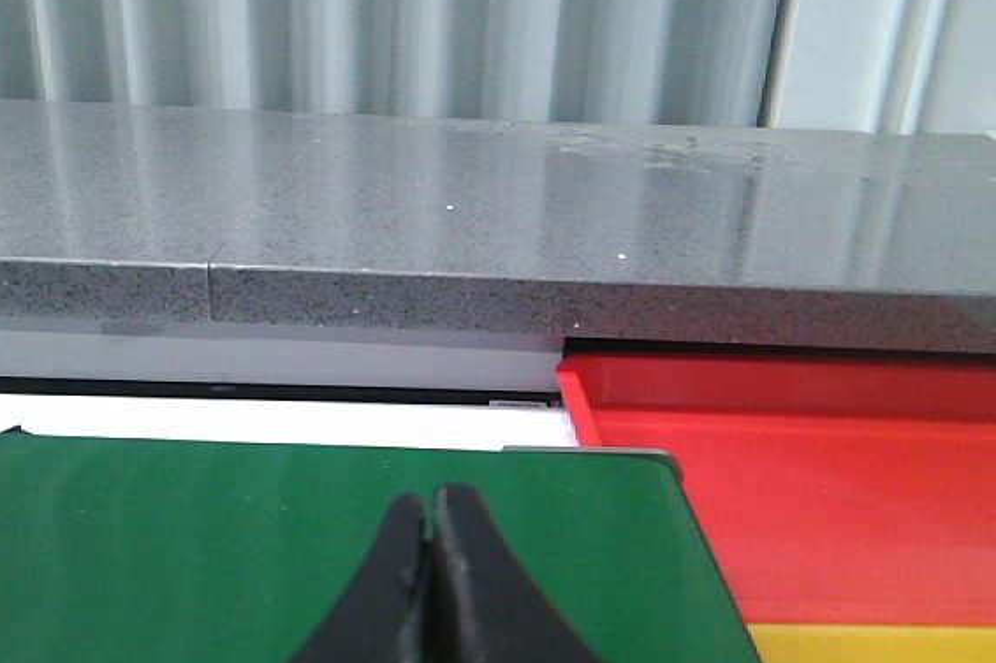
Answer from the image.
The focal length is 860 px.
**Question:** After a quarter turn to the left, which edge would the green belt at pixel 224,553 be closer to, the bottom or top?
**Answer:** Bottom.

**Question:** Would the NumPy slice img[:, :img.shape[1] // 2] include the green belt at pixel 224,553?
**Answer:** Yes.

